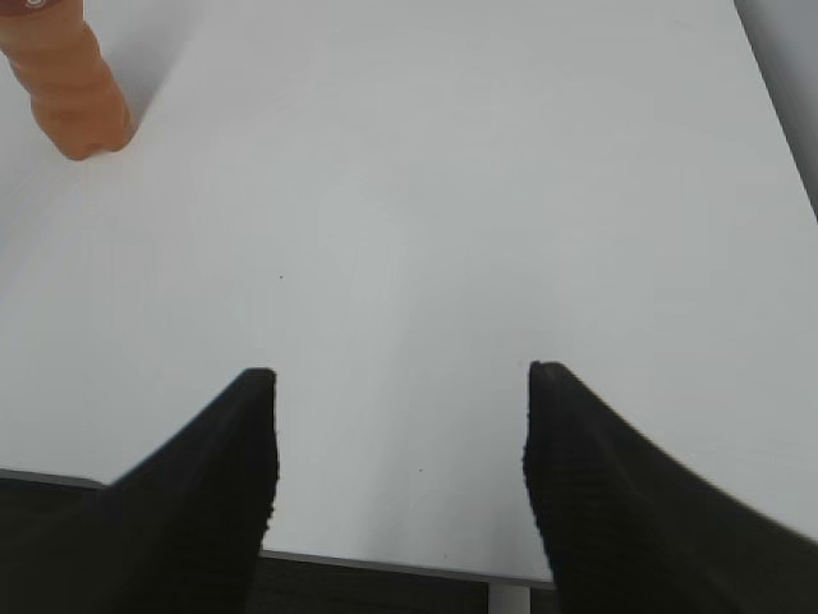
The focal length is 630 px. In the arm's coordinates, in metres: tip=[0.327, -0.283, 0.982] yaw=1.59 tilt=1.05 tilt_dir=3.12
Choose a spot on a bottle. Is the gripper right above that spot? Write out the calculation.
Bottle: pixel (70, 90)
Going straight down, the gripper lands at: (370, 605)
Offset right in the picture ≈ -0.201 m
Offset up in the picture ≈ 0.299 m
Picture right, in the arm's axes = (cos(yaw), sin(yaw)) = (cos(1.59), sin(1.59)) = (-0.019, 1.000)
Picture up, in the arm's axes = (-sin(yaw), cos(yaw)) = (-1.000, -0.019)
Move = offset right × picture right + offset up × picture up = -0.201 × (-0.019, 1.000) + 0.299 × (-1.000, -0.019) = (-0.295, -0.207) m
Goal = tip + move = (0.327, -0.283) + (-0.295, -0.207) = (0.032, -0.490) m
Length of the move = √((-0.295)² + (-0.207)²) = 0.360 m
Lined up (within 0.02 m)? 0.360 ≥ 0.02, so no
